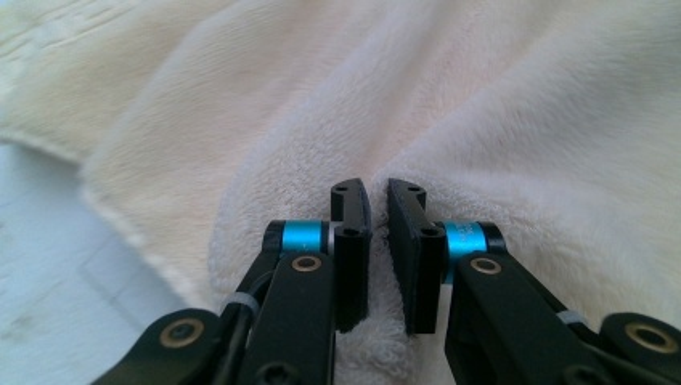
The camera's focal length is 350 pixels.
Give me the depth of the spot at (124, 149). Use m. Approximately 0.166 metres.
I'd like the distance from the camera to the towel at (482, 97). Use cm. 16.6 centimetres from the camera.
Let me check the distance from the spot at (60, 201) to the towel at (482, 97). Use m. 0.209 metres
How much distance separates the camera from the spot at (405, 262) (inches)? It's about 3.4 inches away.
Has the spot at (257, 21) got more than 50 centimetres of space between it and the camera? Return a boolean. False
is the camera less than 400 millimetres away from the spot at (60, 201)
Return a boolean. True
